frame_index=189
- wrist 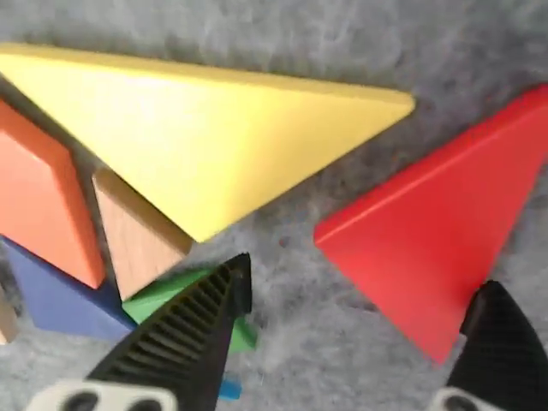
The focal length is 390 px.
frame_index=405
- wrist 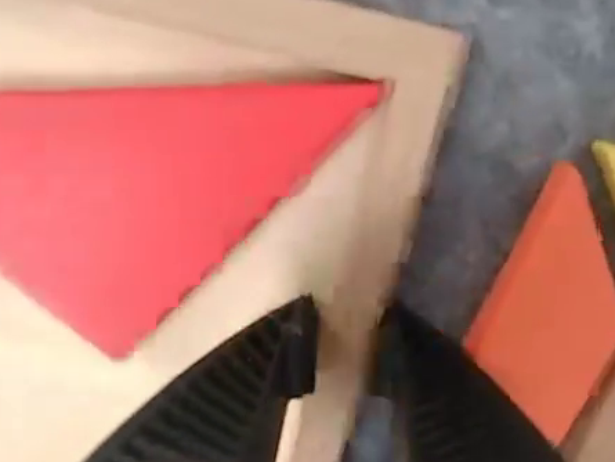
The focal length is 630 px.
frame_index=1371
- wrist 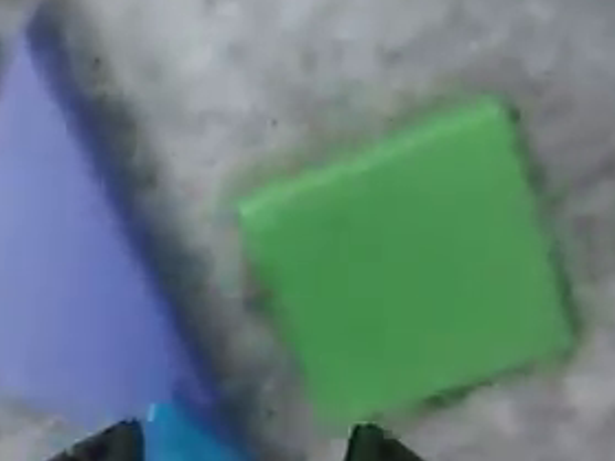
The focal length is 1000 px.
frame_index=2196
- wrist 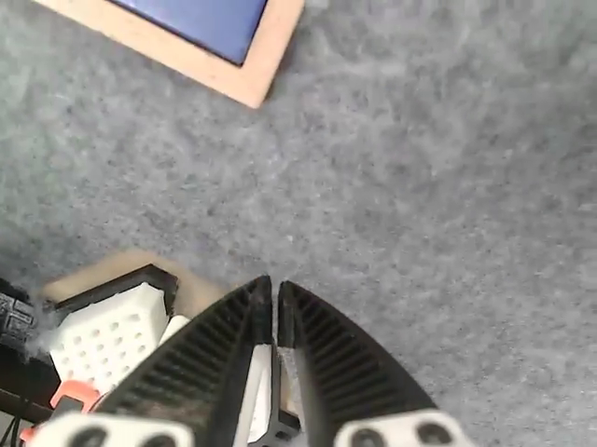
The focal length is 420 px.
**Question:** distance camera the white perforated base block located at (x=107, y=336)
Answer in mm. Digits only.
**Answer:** 184

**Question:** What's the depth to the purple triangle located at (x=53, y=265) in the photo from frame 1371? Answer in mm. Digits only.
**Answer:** 128

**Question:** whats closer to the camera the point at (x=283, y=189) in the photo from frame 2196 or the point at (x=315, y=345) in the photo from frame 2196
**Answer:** point at (x=315, y=345) in the photo from frame 2196

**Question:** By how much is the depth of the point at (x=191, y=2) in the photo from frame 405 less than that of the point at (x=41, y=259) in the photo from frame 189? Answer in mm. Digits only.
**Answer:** 33

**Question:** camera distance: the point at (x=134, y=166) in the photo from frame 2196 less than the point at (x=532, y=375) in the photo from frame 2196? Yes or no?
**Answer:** Yes

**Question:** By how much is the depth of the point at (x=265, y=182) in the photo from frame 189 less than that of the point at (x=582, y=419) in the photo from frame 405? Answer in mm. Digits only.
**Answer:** 22

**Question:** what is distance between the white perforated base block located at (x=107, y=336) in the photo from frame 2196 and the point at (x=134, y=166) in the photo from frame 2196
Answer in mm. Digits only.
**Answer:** 79

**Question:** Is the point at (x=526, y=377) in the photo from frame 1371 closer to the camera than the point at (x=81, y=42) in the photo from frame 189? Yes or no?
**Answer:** No

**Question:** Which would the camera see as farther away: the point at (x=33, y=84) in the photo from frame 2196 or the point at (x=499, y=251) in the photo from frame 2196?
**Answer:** point at (x=499, y=251) in the photo from frame 2196

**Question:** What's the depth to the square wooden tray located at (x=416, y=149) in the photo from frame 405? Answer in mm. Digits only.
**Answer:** 108

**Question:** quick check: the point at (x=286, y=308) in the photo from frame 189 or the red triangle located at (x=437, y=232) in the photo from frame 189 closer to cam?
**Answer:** red triangle located at (x=437, y=232) in the photo from frame 189

